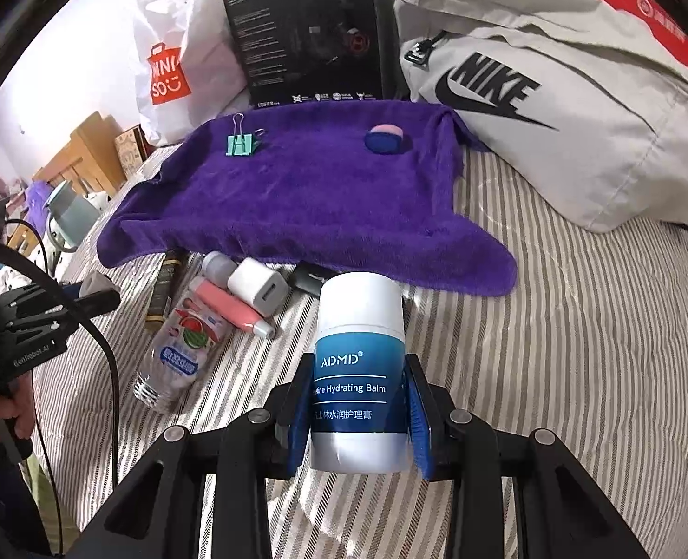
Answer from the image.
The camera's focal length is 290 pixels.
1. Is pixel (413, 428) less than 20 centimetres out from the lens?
yes
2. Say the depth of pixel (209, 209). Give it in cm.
26.0 centimetres
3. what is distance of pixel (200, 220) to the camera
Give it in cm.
20.1 centimetres
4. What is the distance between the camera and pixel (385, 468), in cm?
7.8 centimetres
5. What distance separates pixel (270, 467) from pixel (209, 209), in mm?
260 millimetres
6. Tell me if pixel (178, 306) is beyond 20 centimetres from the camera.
no
